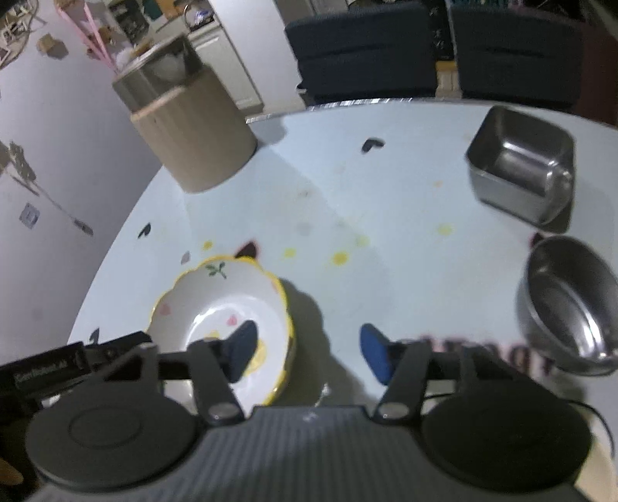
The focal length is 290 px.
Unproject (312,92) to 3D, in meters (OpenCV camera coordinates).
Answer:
(0.002, -0.483, 0.696)

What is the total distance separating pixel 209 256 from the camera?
0.340m

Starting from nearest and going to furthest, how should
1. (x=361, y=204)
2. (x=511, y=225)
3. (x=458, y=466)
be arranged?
1. (x=458, y=466)
2. (x=511, y=225)
3. (x=361, y=204)

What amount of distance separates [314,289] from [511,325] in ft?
0.594

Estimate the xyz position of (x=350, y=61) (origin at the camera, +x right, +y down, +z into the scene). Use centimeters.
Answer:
(9.7, -51.0, 57.9)

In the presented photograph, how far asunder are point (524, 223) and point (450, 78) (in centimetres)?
164.4

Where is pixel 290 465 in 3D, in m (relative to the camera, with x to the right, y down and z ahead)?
(-0.004, 0.035, 0.042)

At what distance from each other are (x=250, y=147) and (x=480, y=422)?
0.439 m

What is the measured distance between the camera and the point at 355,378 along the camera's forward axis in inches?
8.47

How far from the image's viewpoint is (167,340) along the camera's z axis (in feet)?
0.858

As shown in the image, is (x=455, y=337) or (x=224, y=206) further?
(x=224, y=206)

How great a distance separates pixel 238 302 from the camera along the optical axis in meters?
0.275

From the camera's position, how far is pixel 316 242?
295 millimetres

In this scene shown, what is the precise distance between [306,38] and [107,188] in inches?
28.24

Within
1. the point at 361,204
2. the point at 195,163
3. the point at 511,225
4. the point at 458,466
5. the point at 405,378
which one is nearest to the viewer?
the point at 458,466

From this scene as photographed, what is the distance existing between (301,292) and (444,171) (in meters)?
0.206

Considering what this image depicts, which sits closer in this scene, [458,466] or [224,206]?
[458,466]

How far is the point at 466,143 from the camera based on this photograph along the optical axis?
0.295 m

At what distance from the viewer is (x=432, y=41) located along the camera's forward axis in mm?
456

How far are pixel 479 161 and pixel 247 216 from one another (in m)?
0.283

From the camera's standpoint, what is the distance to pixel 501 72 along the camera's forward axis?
44.2 centimetres

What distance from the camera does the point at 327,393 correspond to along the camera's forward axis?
217 millimetres

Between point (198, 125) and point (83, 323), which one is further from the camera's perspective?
point (83, 323)
